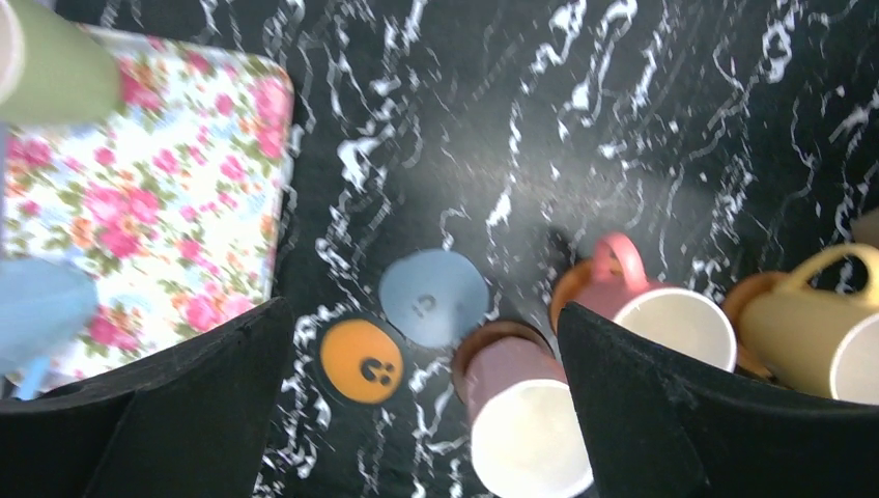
Which thirds line could the floral tray seen at 144,189 reach without crossing the centre of the frame: right or left? Return JSON. Answer: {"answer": "left"}
In a right-to-left scan of the image, is the pale pink cup seen at 660,310 met before or after the midpoint? Return JSON. Answer: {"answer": "before"}
From the camera's view, which of the two is not the leftmost: the pale pink cup seen at 660,310 or the green cup seen at 59,70? Return JSON. Answer: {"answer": "the pale pink cup"}
To keep clear of the green cup seen at 59,70, should the operator jog the gripper to the right or left, as seen in the camera image? Return JSON. Answer: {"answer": "right"}
